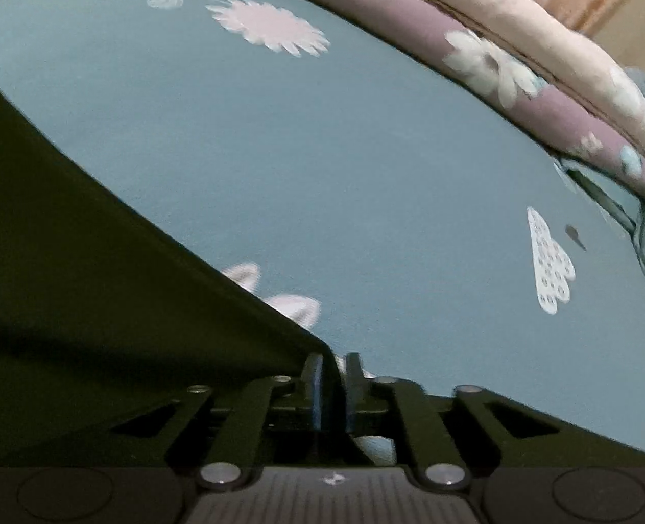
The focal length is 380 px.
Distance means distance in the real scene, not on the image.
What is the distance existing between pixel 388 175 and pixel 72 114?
0.791 ft

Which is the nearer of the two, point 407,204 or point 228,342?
point 228,342

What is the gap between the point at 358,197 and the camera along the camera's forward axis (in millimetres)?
259

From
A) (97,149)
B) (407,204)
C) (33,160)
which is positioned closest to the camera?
(33,160)

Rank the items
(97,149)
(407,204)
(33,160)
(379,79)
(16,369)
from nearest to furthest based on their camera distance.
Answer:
(16,369)
(33,160)
(97,149)
(407,204)
(379,79)

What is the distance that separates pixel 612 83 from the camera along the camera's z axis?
17.86 inches

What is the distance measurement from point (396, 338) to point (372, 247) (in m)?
0.062

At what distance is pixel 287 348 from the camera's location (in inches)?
5.77

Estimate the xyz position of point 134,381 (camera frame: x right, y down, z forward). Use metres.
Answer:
(-0.066, 0.041, 0.116)

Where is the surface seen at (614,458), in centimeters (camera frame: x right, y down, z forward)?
(5.4, 3.6, 4.8)

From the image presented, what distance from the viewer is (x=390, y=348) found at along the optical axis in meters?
0.197

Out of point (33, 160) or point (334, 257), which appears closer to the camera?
point (33, 160)

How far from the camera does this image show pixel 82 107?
21.4cm

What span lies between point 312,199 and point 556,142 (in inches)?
20.01

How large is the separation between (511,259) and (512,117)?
0.357 meters

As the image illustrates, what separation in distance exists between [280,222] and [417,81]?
13.82 inches

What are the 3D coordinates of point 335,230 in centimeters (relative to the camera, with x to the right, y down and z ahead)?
(0.8, -1.9, 23.2)

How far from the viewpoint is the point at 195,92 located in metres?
0.265

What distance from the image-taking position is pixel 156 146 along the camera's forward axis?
218 mm

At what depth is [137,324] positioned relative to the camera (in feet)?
0.418

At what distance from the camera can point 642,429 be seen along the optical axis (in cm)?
24.3

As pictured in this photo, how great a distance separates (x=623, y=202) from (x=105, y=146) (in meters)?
0.737

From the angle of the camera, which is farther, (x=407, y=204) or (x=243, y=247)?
(x=407, y=204)
